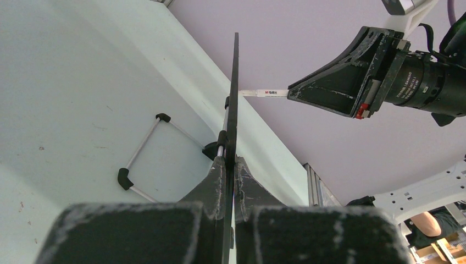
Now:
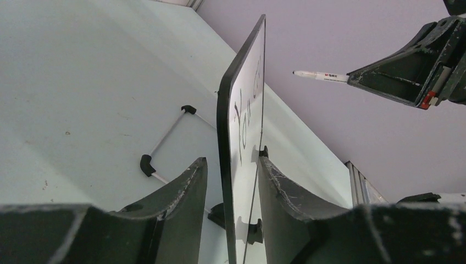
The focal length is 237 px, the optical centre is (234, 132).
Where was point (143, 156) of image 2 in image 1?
[121, 170]
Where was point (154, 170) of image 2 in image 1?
[132, 184]
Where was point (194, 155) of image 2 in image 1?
[169, 166]
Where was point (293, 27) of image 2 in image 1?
[263, 36]
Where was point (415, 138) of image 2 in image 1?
[363, 145]
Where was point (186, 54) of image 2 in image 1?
[159, 56]
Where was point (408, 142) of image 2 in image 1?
[357, 148]
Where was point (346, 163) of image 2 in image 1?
[304, 164]
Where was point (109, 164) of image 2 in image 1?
[86, 179]
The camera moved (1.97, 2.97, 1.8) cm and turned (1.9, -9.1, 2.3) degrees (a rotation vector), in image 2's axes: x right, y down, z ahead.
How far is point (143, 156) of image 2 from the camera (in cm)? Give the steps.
Same point in image 1: (121, 170)
Lens distortion: small
With the camera's turn undone = (121, 170) rotated by (-1.9, 9.1, -2.3) degrees = (165, 179)
Disparity in y = 179 - 156 = 23 px
Pixels from centre = 179 - 132 = 47 px
Depth = (focal length * move down - pixels from centre * move ahead) / disparity = (237 * 2.97 - 47 * 1.8) / 23 = (703.89 - 84.6) / 23 = 619.29 / 23 = 26.9 cm
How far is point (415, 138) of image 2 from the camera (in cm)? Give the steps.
Same point in image 1: (363, 145)
Lens distortion: small
With the camera's turn undone = (363, 145) rotated by (-1.9, 9.1, -2.3) degrees = (418, 148)
Disparity in y = 148 - 138 = 10 px
Pixels from centre = 148 - 132 = 16 px
Depth = (focal length * move down - pixels from centre * move ahead) / disparity = (237 * 2.97 - 16 * 1.8) / 10 = (703.89 - 28.8) / 10 = 675.09 / 10 = 67.5 cm
